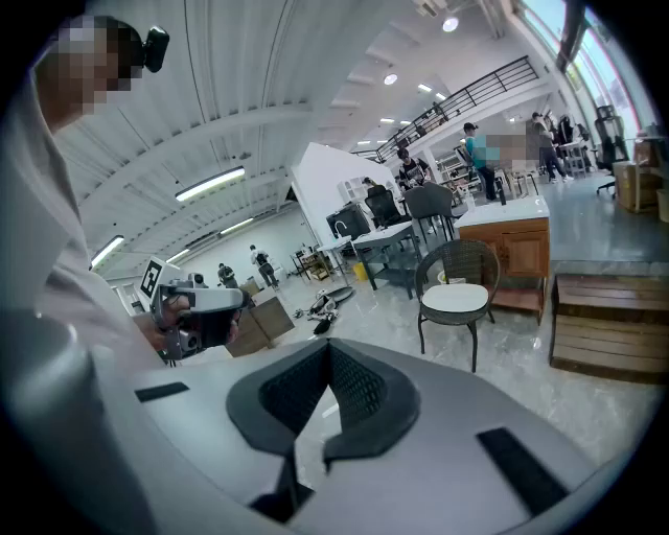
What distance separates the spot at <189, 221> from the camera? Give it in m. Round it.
It's roughly 3.2 m from the lens.

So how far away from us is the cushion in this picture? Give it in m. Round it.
Approximately 0.8 m.

